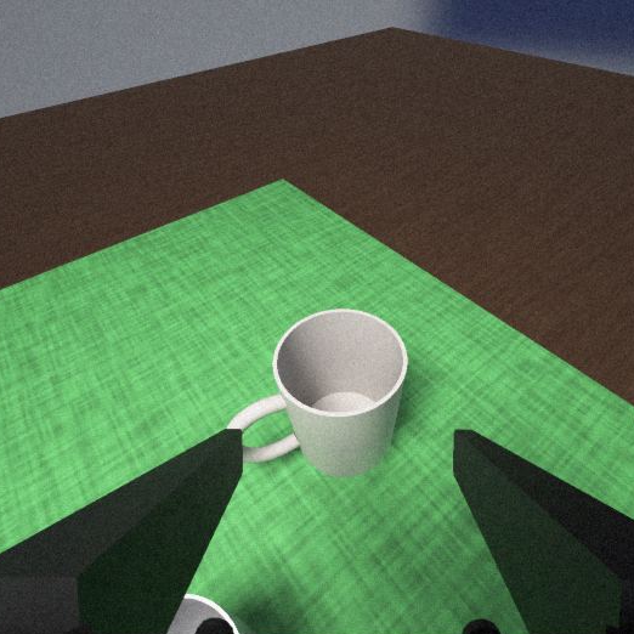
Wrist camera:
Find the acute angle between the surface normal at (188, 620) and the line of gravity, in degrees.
around 85°
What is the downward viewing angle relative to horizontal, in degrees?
around 46°
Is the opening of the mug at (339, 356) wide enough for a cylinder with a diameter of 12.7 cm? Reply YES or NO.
NO
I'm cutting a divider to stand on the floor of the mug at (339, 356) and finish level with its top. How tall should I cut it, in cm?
around 9.0 cm
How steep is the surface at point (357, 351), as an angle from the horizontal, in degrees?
around 88°
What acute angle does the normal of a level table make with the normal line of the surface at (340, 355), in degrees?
around 88°
